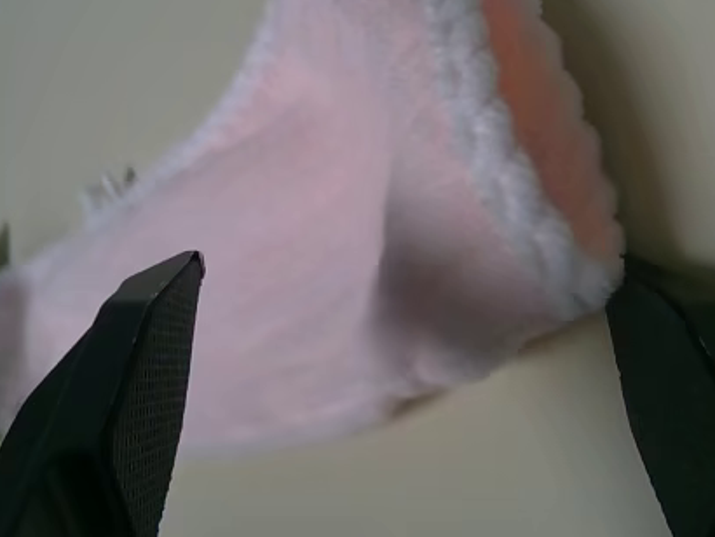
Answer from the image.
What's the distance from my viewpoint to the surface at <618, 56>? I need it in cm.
around 16.0 cm
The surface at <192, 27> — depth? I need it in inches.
around 11.6 in
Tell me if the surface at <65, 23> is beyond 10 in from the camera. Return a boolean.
true
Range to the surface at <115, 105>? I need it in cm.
around 35.3 cm
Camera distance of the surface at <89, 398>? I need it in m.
around 0.078 m
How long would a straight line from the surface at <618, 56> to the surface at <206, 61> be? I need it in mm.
around 181 mm
